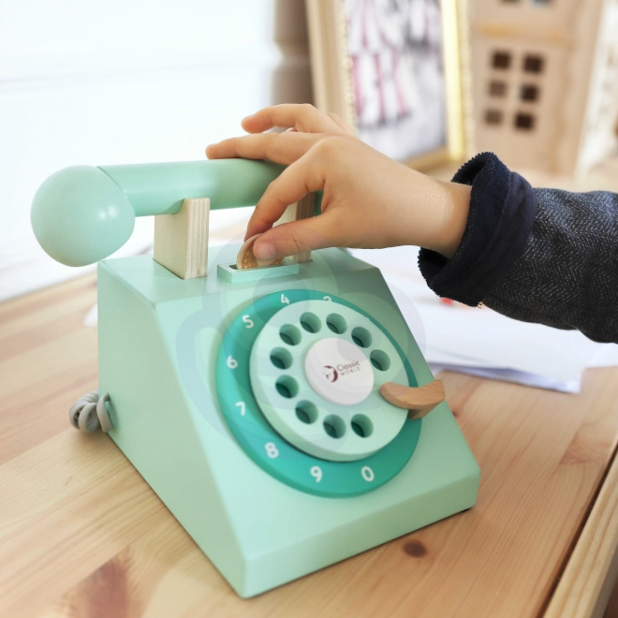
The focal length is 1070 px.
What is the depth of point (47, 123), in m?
0.642
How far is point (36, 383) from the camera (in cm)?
54.3
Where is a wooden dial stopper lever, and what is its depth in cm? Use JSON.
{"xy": [414, 397], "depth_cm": 45.9}
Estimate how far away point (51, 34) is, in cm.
63.2
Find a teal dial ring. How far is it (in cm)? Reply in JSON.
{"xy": [272, 441], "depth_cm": 42.9}
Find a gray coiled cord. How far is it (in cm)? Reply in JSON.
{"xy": [91, 413], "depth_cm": 49.1}
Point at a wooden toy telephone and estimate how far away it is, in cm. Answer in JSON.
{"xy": [253, 376], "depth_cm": 43.8}
